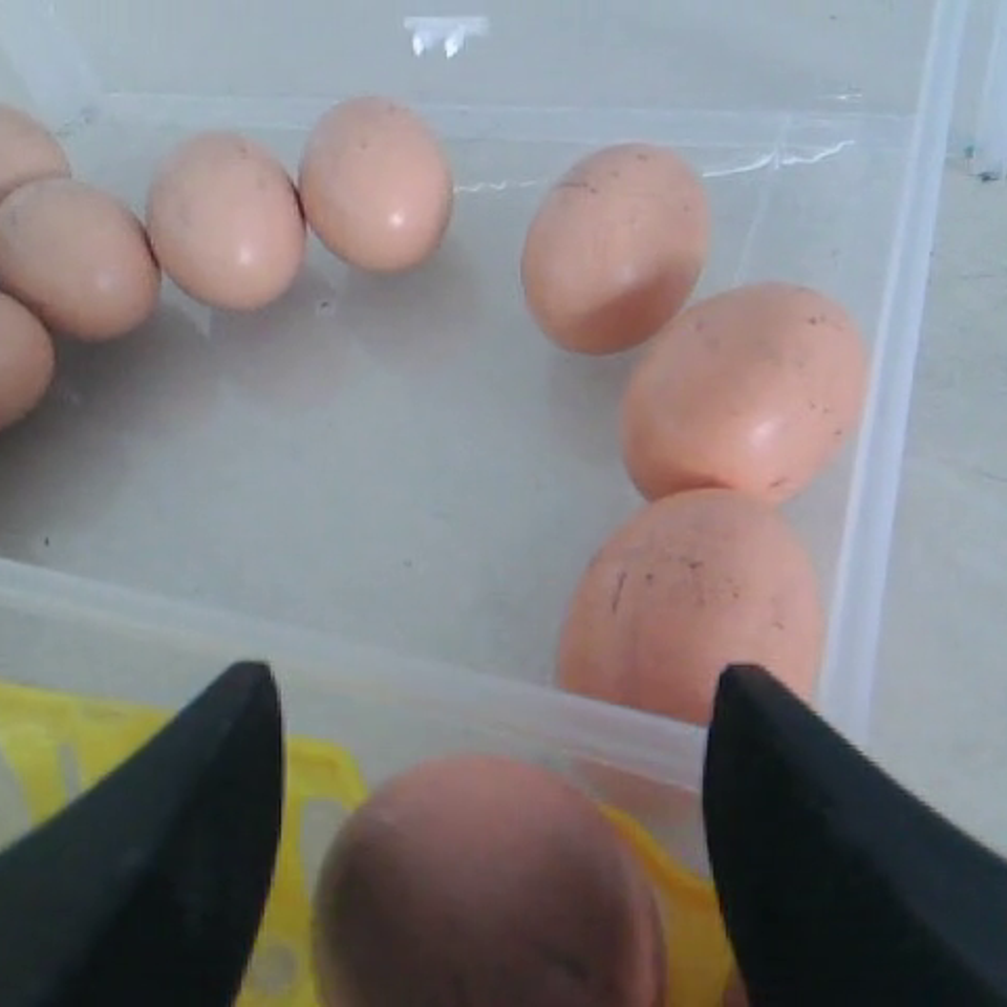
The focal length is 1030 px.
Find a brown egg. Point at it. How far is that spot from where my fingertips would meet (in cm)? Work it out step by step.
Where the fingertips would meet: at (501, 735), depth ≈ 12.0 cm
Brown egg: at (489, 892), depth ≈ 11.3 cm
Ahead = object depth − fingertip depth = 11.3 − 12.0 = -0.7 cm
Right of the fingertips ≈ -0.1 cm
Down from the fingertips ≈ 1.5 cm
Total distance = √(ahead² + right² + down²) = √((-0.7)² + (-0.1)² + 1.5²) = 1.7 cm
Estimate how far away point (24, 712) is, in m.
0.186
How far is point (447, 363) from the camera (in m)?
0.283
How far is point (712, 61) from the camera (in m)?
0.341
